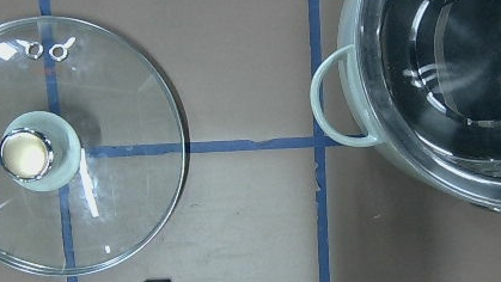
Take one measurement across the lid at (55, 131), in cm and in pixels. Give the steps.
Actual size: about 23.6 cm
Opposite edges: (55, 17), (55, 274)
Size in pixels = 274 - 17 = 257 px
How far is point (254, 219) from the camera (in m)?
0.520
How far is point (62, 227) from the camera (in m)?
0.521
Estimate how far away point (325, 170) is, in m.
0.515
